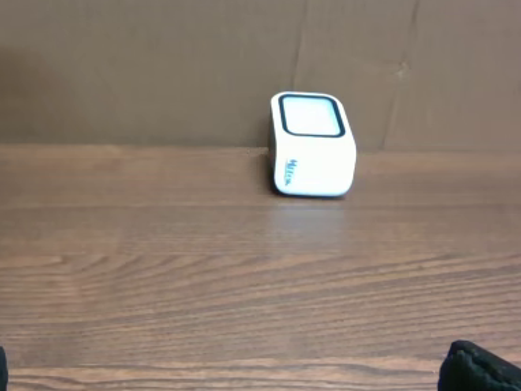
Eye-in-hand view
**The scanner - right of the hand or not?**
yes

**What's the distance to the scanner from the camera position (m)? Just the number.**
0.488

